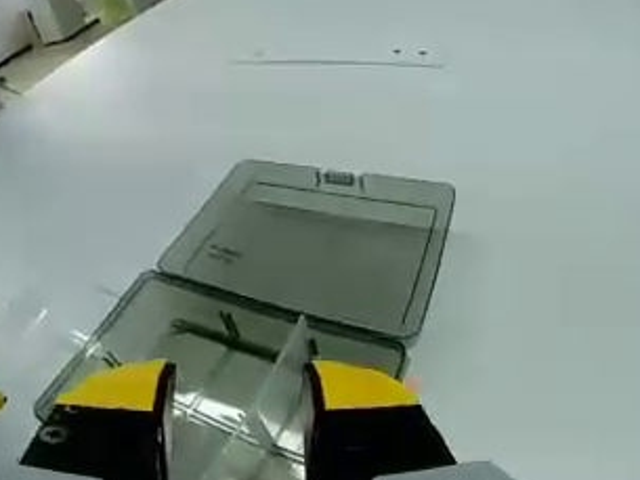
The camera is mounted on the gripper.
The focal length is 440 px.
Operator: Estimate, in the real 3D scene, the distance from the surface at column 257, row 284 to the surface at column 513, row 451. Measure in centimetres. Leave out the unit.
Robot: 17.9
Operator: Depth reading at the surface at column 414, row 202? Measure in centimetres. Leave out the unit.
Robot: 29.0
Operator: Estimate depth: the surface at column 252, row 147. Measure in centimetres. Leave out the unit.
Robot: 42.1
Operator: How far from the camera would you say the surface at column 89, row 162 is? Measure in centimetres. Leave out the unit.
Robot: 45.2
Operator: Tell me by how much the surface at column 456, row 34 is farther from the camera than the surface at column 257, row 284. Measure in centimetres. Leave out the unit.
Robot: 27.3
Operator: quick check: the surface at column 513, row 451 or the surface at column 183, row 32 closer to cam?
Robot: surface at column 513, row 451
